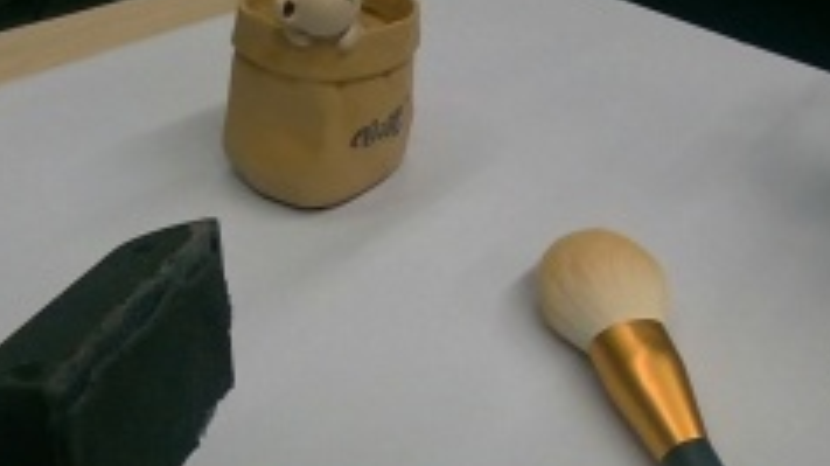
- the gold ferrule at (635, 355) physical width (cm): 2.4
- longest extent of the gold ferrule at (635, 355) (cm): 4.4
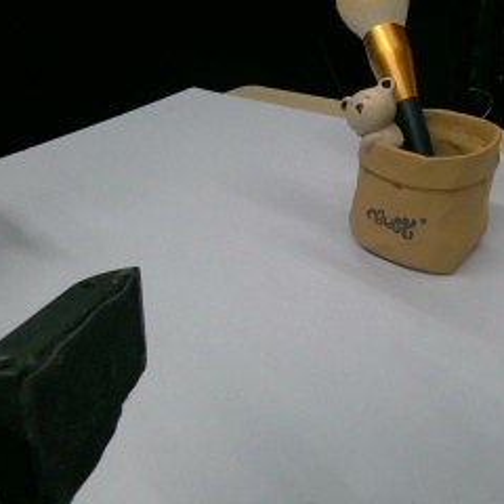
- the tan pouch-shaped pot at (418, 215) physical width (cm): 7.4
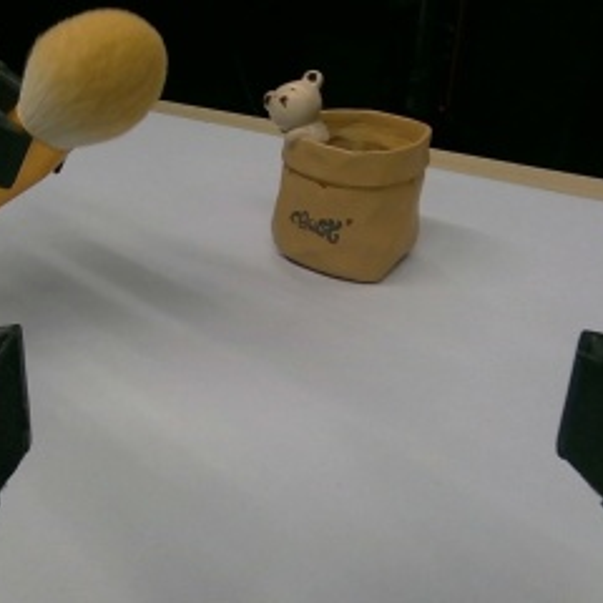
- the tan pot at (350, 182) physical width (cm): 7.3
